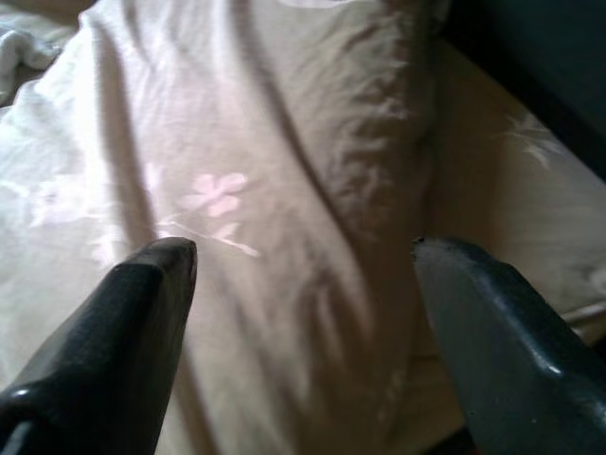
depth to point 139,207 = 24.4 centimetres
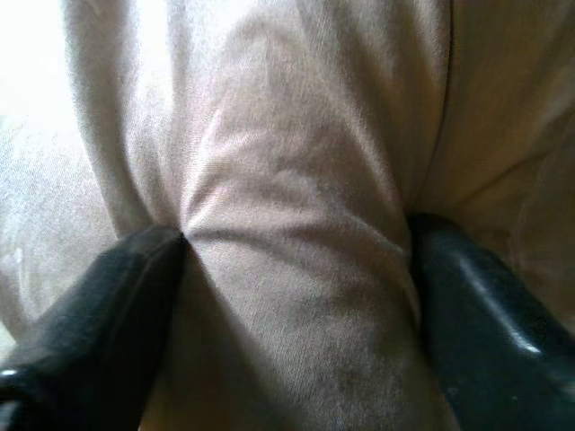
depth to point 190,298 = 8.6 centimetres
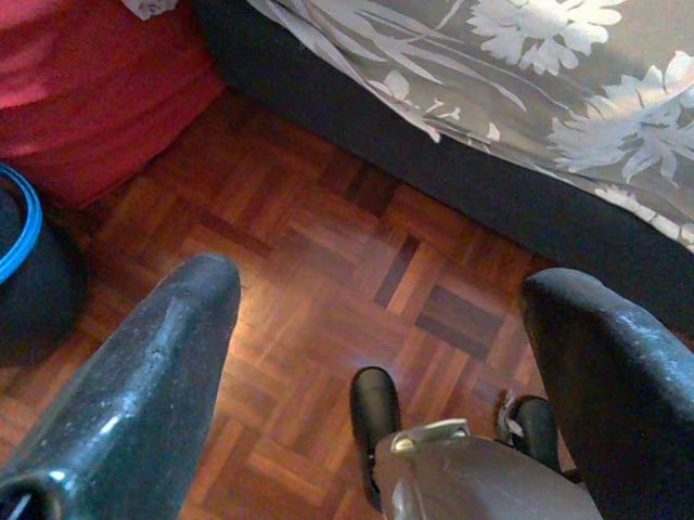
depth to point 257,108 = 73.3 centimetres
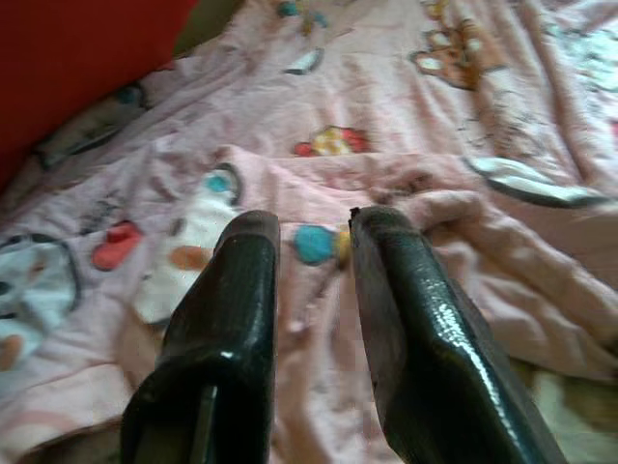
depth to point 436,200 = 33.7 centimetres
